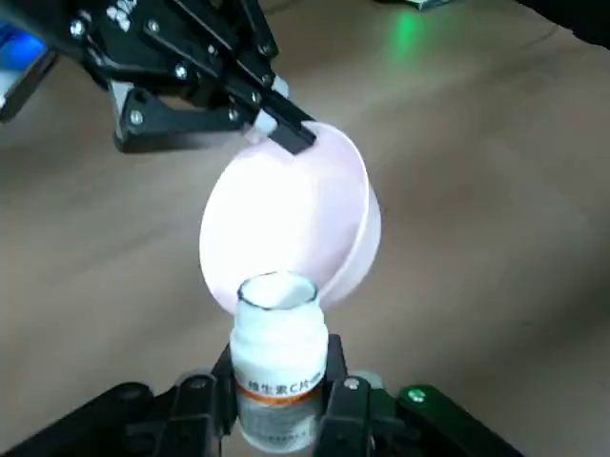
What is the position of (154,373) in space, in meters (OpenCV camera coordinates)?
(-0.158, 0.146, 0.384)

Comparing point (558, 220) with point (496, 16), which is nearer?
point (558, 220)

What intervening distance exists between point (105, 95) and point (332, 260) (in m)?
0.573

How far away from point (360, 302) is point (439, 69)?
45.9 centimetres

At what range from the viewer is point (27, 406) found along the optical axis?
36.8cm

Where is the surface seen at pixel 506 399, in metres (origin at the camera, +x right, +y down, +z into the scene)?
(0.201, 0.167, 0.369)

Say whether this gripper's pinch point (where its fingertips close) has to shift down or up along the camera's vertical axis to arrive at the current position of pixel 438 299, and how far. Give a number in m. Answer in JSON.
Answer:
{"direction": "down", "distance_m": 0.025}

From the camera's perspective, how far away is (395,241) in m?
0.465

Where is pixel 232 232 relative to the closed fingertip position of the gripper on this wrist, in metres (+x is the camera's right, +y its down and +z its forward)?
(-0.046, -0.051, 0.113)

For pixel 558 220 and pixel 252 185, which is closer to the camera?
pixel 252 185

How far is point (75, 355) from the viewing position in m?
0.393

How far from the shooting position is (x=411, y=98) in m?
0.604

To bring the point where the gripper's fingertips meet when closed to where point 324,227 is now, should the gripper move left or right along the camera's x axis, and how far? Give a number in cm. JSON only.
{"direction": "right", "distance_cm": 2.0}

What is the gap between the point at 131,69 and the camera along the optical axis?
0.174 meters

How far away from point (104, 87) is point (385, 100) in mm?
503

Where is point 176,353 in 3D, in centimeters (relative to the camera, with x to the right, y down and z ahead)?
(-13.9, 12.9, 39.4)

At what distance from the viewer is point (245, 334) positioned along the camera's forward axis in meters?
0.113

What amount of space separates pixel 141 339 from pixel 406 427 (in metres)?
0.375

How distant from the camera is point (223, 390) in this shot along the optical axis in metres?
0.114

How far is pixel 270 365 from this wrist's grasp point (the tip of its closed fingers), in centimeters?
4.8

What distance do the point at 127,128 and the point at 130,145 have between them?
0.011 m

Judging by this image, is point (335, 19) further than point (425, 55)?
Yes

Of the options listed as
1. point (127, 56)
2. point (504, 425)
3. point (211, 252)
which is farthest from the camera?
point (504, 425)

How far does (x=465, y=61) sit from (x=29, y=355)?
774 mm

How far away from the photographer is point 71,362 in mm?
390

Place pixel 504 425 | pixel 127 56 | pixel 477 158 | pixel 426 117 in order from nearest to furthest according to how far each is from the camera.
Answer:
1. pixel 127 56
2. pixel 504 425
3. pixel 477 158
4. pixel 426 117

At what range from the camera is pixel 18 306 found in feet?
1.385
